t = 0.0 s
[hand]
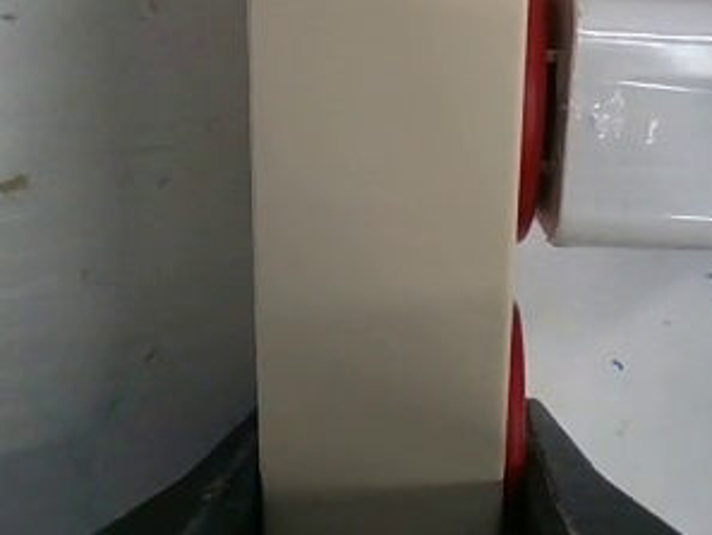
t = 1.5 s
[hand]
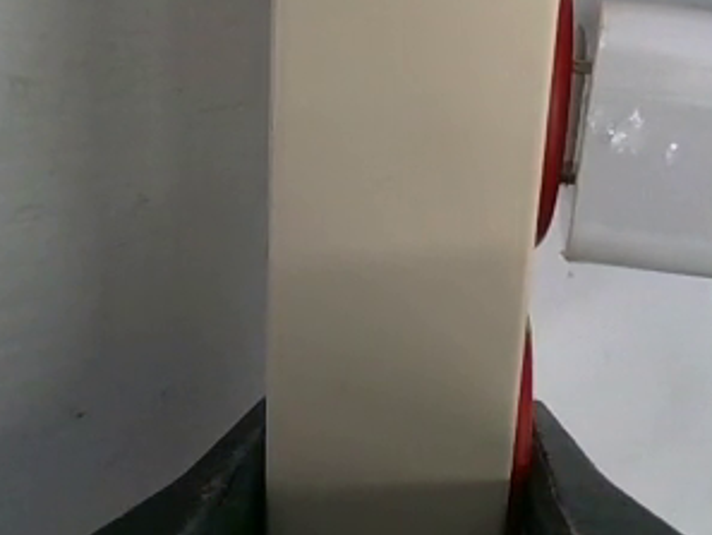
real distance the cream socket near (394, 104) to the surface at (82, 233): 2 inches
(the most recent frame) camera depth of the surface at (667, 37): 4 inches
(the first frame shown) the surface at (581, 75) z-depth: 4 inches
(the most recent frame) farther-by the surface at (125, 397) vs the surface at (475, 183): 2 inches
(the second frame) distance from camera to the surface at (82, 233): 5 inches
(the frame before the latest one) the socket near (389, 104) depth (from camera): 4 inches
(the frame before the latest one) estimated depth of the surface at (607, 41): 4 inches
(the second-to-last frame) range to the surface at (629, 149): 4 inches
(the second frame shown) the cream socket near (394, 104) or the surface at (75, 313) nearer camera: The cream socket near (394, 104)
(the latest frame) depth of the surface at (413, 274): 4 inches
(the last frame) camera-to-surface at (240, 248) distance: 6 inches
